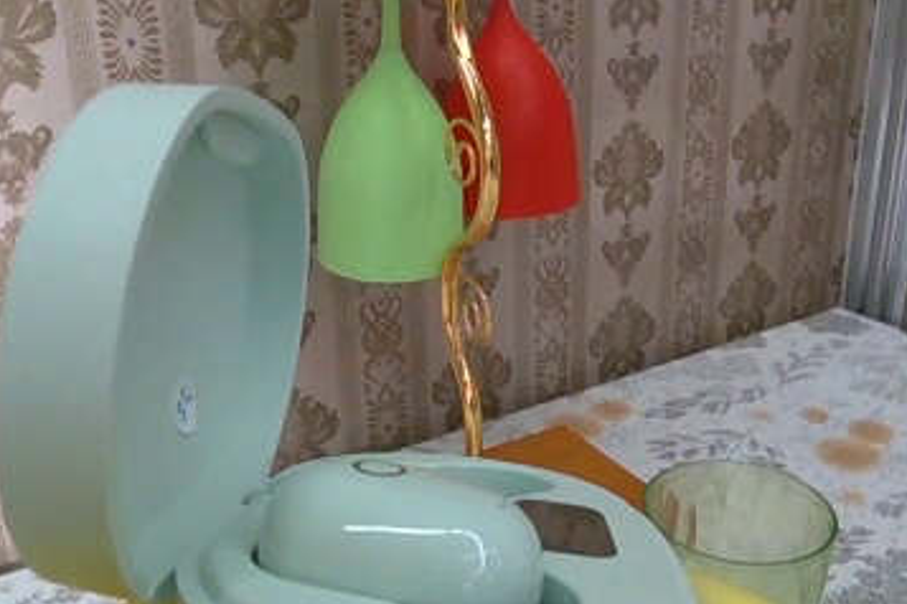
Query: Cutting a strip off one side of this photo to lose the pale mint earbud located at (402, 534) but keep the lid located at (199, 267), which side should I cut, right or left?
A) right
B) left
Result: A
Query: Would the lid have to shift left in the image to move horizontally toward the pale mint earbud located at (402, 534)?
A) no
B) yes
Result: A
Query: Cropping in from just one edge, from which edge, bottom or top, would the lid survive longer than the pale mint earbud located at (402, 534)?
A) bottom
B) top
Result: A
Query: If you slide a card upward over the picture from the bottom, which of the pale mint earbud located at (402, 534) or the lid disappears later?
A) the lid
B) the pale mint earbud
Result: A
